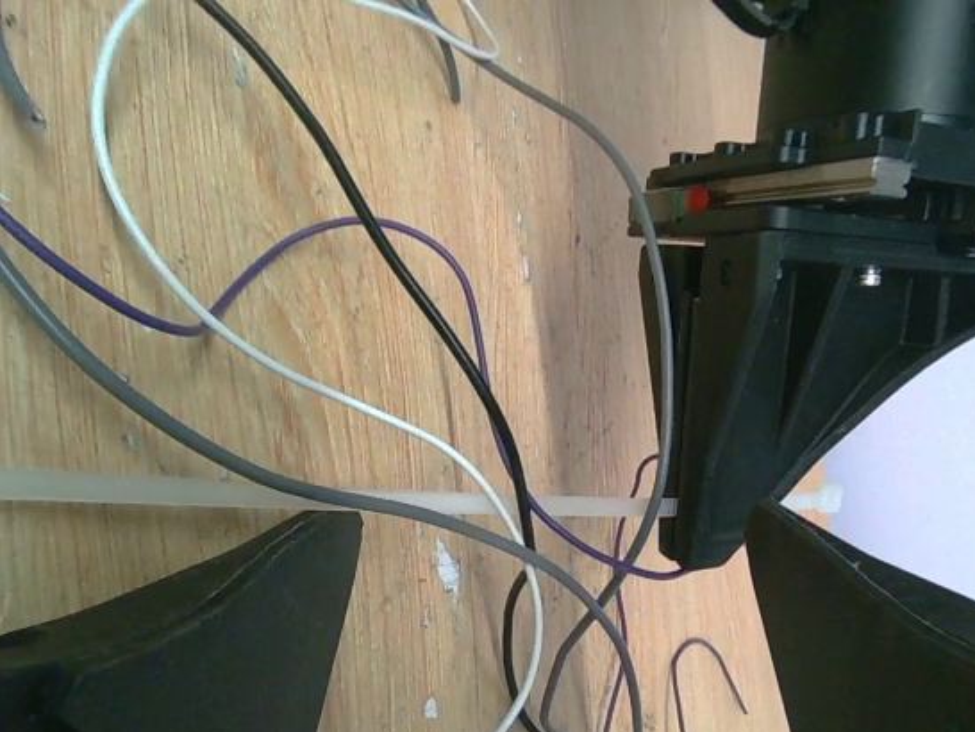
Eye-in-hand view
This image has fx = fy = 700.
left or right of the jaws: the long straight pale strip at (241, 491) left
